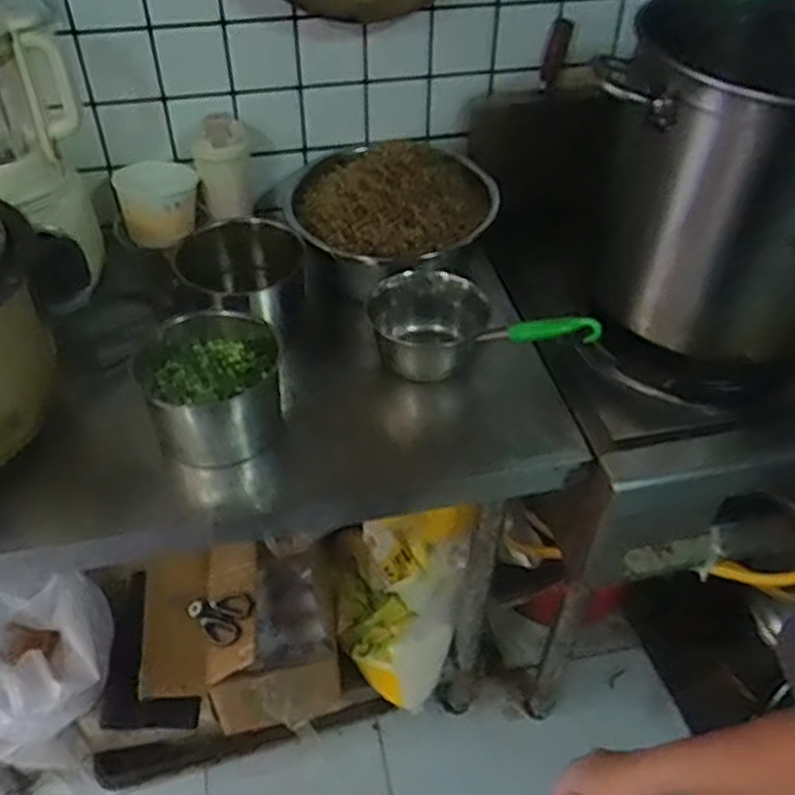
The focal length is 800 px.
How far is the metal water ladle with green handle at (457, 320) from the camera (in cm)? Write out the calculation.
Edge pixels: (389, 370), (596, 319)
Real size ≈ 26.5 cm
Size in the image = √((596 − 389)² + (370 − 319)²) = 213 px
Depth = focal length × real size / size in the image = 800 × 26.5 / 213 = 99.5 cm
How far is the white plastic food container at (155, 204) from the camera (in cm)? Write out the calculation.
Edge pixels: (155, 160), (155, 249)
Real size ≈ 13.2 cm
Size in the image = 249 − 160 = 89 px
Depth = focal length × real size / size in the image = 800 × 13.2 / 89 = 118.7 cm
